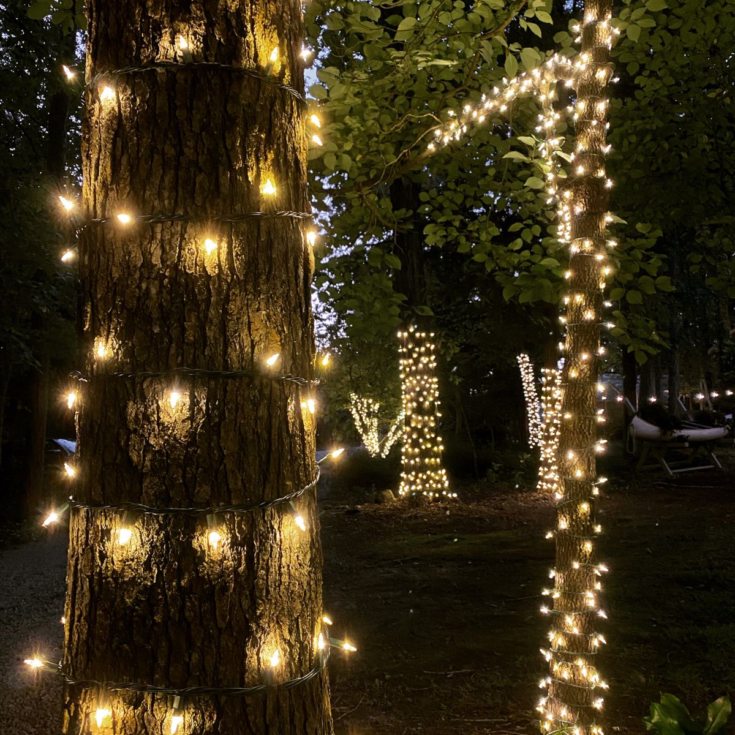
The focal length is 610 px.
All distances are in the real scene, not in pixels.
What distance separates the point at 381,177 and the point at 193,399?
3449 mm

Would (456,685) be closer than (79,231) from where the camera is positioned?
No

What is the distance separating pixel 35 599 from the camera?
6.84 m

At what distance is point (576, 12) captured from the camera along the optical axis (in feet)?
34.2

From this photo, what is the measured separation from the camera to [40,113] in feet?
34.0

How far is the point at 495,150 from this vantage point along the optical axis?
5707 millimetres

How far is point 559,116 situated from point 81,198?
2.99 metres

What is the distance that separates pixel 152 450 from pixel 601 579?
19.0 feet

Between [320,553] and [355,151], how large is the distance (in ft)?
11.5

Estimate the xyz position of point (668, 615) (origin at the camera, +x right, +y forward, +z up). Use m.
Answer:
(2.52, 5.08, -2.07)

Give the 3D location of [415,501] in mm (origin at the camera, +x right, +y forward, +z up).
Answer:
(862, 10891, -2400)

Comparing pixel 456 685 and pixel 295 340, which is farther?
pixel 456 685

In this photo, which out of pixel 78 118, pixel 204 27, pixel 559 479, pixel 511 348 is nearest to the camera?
pixel 204 27

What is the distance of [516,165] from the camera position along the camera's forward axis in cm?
585

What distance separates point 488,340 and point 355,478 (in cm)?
463

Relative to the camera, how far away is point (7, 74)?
860 centimetres

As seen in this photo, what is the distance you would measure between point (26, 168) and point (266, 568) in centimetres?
1009

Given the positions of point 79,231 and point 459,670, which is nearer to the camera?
point 79,231

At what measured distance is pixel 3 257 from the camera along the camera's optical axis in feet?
28.3

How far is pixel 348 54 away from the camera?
450 cm

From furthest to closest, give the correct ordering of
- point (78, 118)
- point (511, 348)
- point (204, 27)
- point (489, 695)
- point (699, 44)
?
point (511, 348)
point (78, 118)
point (699, 44)
point (489, 695)
point (204, 27)

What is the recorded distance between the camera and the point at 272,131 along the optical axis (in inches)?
65.1

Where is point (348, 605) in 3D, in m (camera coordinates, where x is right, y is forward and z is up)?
(-0.19, 5.83, -2.28)
